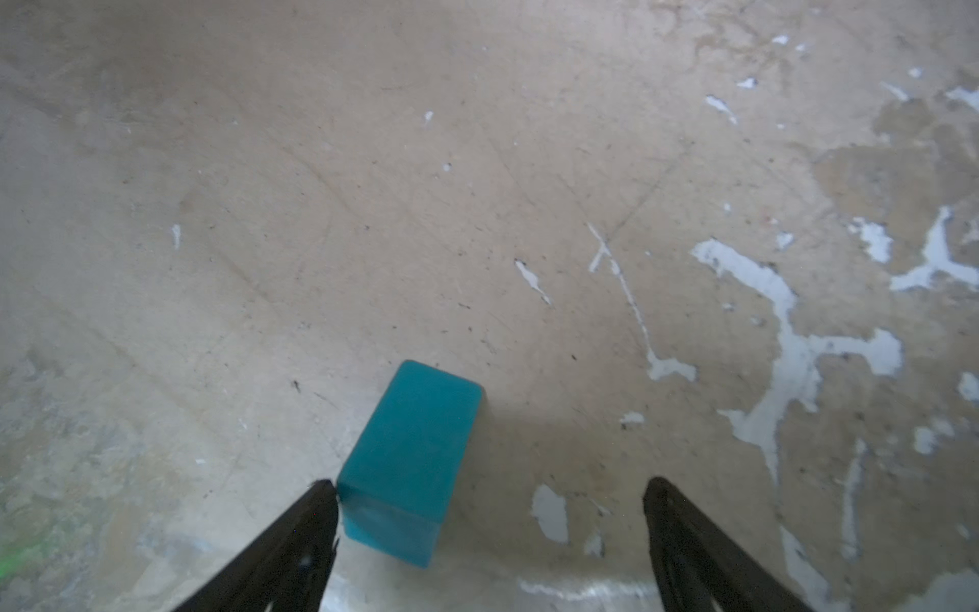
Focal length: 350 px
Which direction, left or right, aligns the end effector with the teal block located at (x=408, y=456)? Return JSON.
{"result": "left"}

